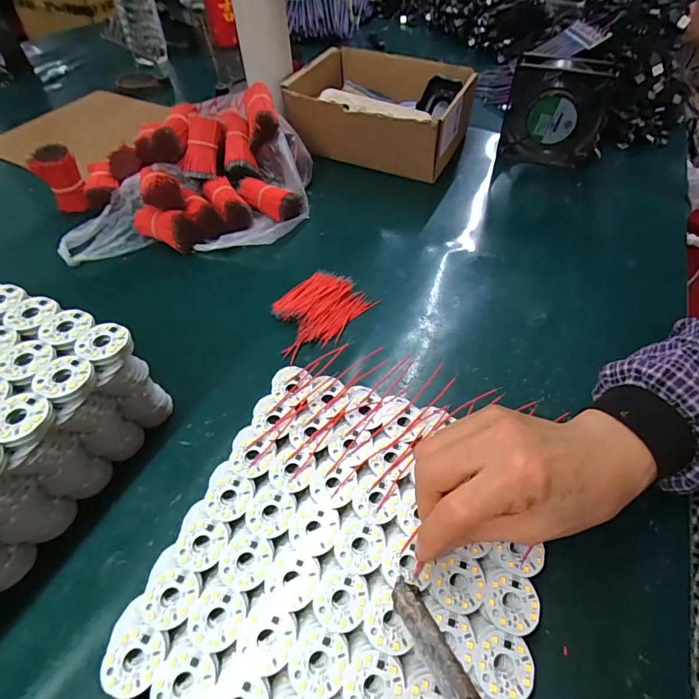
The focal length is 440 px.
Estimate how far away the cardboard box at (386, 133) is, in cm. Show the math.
Endpoints: (282, 92), (468, 128)
Physical size ≈ 26.8 cm
Apparent size = √((468 − 282)² + (128 − 92)²) = 189 px
Depth = focal length × physical size ÷ apparent size = 440 × 26.8 ÷ 189 = 62.4 cm
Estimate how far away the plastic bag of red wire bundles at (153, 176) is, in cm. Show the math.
Endpoints: (62, 238), (312, 167)
Physical size ≈ 30.9 cm
Apparent size = √((312 − 62)² + (238 − 167)²) = 260 px
Depth = focal length × physical size ÷ apparent size = 440 × 30.9 ÷ 260 = 52.3 cm
